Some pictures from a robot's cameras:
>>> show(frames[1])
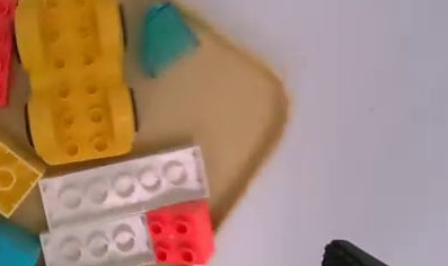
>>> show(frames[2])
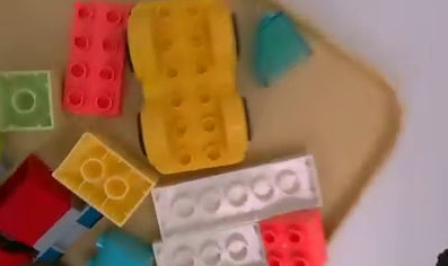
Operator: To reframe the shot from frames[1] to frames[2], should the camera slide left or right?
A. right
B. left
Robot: B
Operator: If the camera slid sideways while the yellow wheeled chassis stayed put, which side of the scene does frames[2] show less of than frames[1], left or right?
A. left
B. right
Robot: B
